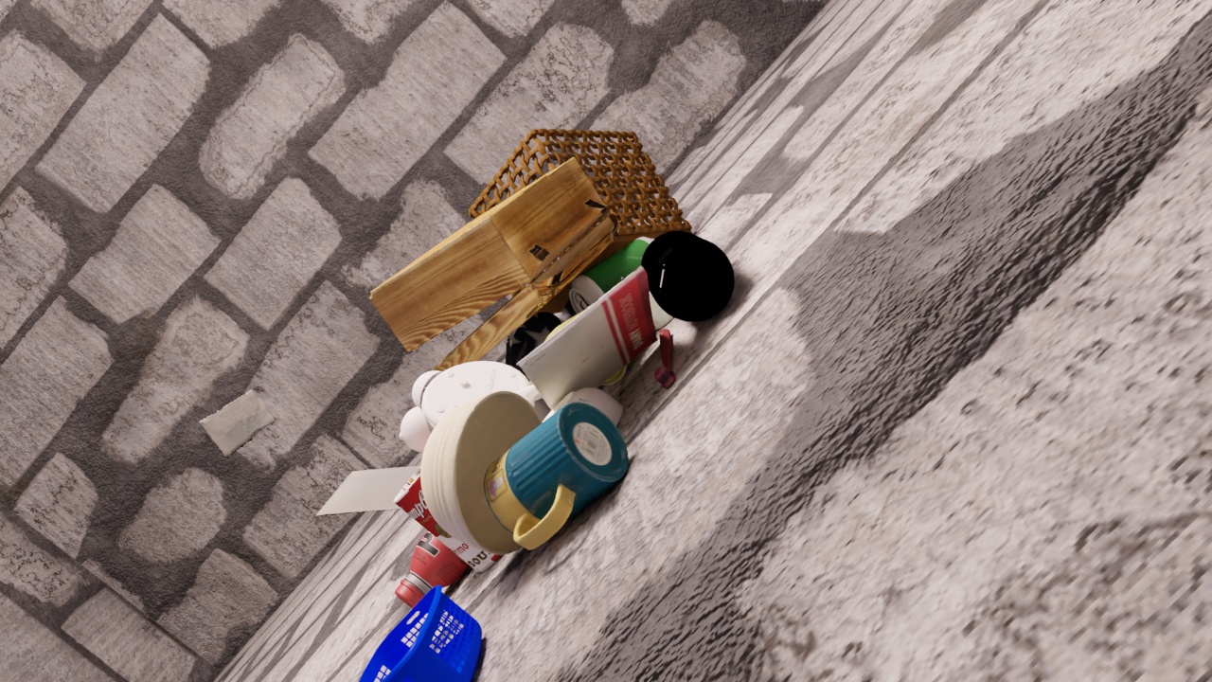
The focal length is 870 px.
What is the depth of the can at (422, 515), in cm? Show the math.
Edges: (403, 485), (486, 569)
Actual size across the view ≈ 12.5 cm
Size in pixels = √((486 − 403)² + (569 − 485)²) = 118 px
Depth = focal length × actual size / size in pixels = 870 × 12.5 / 118 = 92.2 cm
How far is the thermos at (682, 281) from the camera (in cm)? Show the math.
Edges: (642, 266), (732, 266)
Actual size across the view ≈ 9.7 cm
Size in pixels = 732 − 642 = 90 px
Depth = focal length × actual size / size in pixels = 870 × 9.7 / 90 = 93.8 cm
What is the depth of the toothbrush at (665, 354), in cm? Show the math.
Edges: (665, 328), (664, 389)
Actual size across the view ≈ 6.3 cm
Size in pixels = √((665 − 664)² + (389 − 328)²) = 61 px
Depth = focal length × actual size / size in pixels = 870 × 6.3 / 61 = 89.9 cm
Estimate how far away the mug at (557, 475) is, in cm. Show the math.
Edges: (498, 520), (614, 424)
Actual size across the view ≈ 12.9 cm
Size in pixels = √((614 − 498)² + (520 − 424)²) = 151 px
Depth = focal length × actual size / size in pixels = 870 × 12.9 / 151 = 74.3 cm
